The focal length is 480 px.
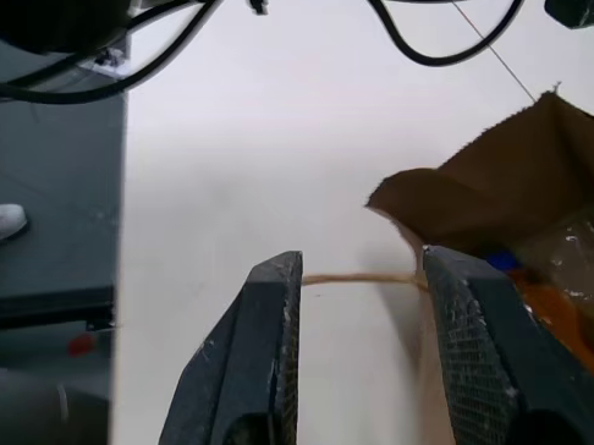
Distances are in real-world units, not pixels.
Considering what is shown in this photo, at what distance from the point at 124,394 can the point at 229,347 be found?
0.672ft

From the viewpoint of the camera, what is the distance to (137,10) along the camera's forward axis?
0.22 metres

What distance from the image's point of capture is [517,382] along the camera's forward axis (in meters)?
0.06

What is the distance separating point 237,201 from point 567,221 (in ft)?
0.69

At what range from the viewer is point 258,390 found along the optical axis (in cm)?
6.2

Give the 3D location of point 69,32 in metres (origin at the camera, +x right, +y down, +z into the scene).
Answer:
(-0.100, -0.084, 0.214)

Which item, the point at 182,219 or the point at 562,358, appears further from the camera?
the point at 182,219

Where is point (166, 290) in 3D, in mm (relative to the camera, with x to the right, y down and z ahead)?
(-77, 40, 287)

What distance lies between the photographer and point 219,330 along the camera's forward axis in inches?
2.87

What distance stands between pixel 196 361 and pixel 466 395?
4.1 cm

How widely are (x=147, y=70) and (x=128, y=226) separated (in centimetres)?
10.8

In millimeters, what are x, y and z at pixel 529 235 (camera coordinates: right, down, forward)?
(142, 8, 288)

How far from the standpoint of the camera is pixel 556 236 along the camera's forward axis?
11.02 inches

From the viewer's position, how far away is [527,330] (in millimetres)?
66

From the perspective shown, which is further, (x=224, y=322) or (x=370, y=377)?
(x=370, y=377)

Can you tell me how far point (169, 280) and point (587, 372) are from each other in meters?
0.26

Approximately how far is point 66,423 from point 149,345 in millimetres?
259

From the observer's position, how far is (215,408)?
61 millimetres

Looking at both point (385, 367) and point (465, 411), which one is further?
point (385, 367)

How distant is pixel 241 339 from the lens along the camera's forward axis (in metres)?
0.07

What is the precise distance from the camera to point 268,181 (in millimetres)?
356
